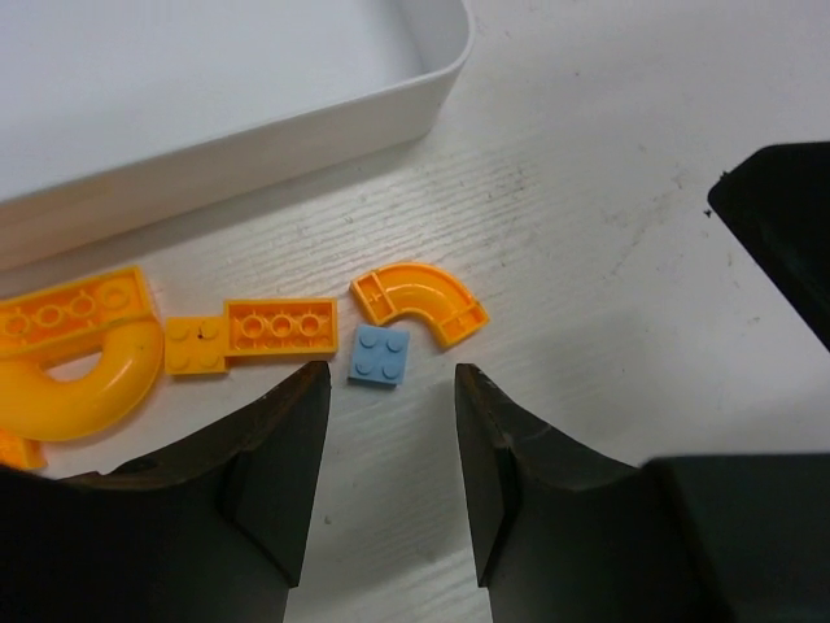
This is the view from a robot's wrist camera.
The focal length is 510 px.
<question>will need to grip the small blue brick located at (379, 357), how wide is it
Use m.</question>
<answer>Around 0.015 m</answer>
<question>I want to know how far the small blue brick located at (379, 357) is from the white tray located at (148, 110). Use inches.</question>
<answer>Around 4.0 in</answer>
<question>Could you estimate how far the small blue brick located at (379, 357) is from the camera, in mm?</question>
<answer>Around 151 mm</answer>
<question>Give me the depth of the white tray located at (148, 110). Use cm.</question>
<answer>Around 15.3 cm</answer>
